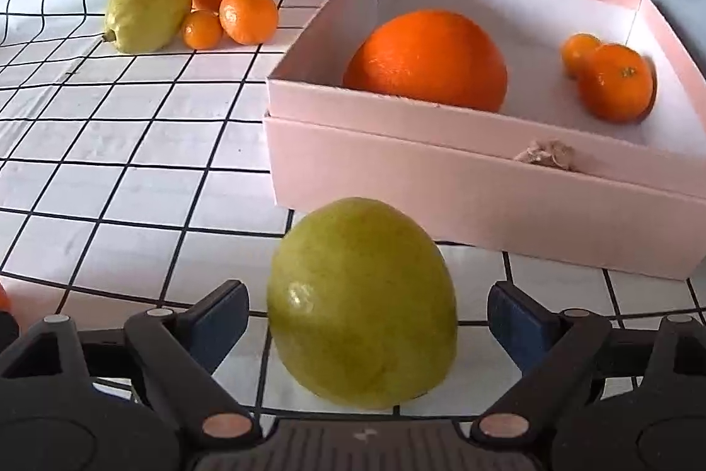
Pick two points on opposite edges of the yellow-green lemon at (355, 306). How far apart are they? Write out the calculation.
Real size ≈ 4.8 cm
Edges: (272, 334), (449, 275)
Size in pixels = sqrt((449 - 272)^2 + (334 - 275)^2) = 187 px
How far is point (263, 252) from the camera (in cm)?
19.5
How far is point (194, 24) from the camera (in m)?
0.303
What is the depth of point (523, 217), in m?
0.180
